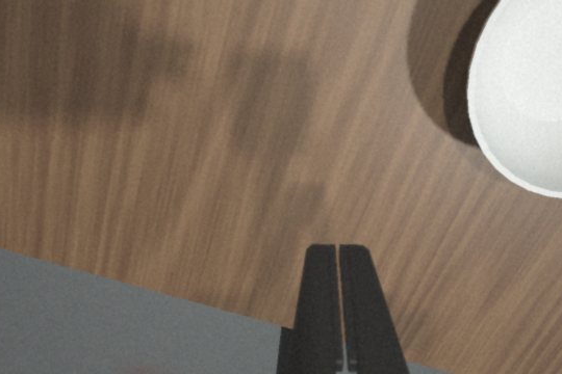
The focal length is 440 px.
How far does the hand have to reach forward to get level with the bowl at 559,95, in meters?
Roughly 0.137 m

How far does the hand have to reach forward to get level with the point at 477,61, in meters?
Roughly 0.105 m

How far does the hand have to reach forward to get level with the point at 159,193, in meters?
Roughly 0.131 m

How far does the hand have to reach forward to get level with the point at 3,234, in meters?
Roughly 0.127 m

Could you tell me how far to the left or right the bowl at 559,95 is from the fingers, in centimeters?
Right: 12.9 cm

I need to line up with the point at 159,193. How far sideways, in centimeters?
Left: 10.0 cm

